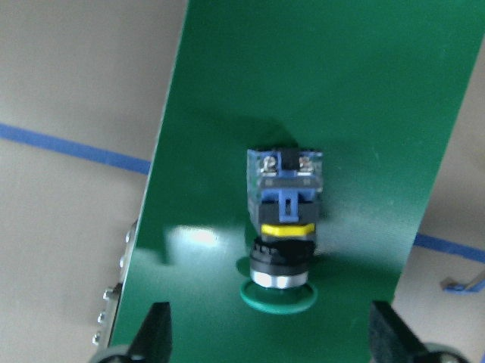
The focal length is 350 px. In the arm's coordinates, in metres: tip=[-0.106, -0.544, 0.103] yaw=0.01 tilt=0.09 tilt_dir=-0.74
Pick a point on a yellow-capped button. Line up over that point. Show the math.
Yellow-capped button: at (286, 230)
Where the gripper would land: (265, 287)
Gap right in the image ~ 0.008 m
Gap up in the image ~ 0.033 m
Image right, in the arm's axes = (cos(yaw), sin(yaw)) = (cos(0.01), sin(0.01)) = (1.000, 0.010)
Image up, in the arm's axes = (-sin(yaw), cos(yaw)) = (-0.010, 1.000)
Move = gap right * image right + gap up * image up = 0.008 * (1.000, 0.010) + 0.033 * (-0.010, 1.000) = (0.008, 0.033) m
Goal = tip + move = (-0.106, -0.544) + (0.008, 0.033) = (-0.098, -0.511) m
Length of the move = sqrt(0.008**2 + 0.033**2) = 0.034 m
Already lined up (within 0.02 m)? 0.034 >= 0.02, so no
